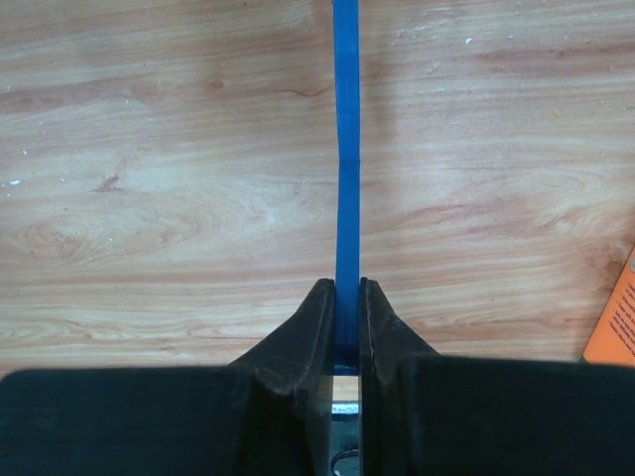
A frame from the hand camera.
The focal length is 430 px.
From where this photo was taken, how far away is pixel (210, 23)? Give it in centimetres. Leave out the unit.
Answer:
26
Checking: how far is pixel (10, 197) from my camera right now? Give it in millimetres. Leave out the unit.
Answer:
333
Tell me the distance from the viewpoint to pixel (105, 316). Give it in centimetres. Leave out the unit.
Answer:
36
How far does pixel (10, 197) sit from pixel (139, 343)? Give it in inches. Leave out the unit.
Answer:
6
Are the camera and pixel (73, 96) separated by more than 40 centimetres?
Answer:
No.
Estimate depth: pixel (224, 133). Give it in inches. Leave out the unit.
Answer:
11
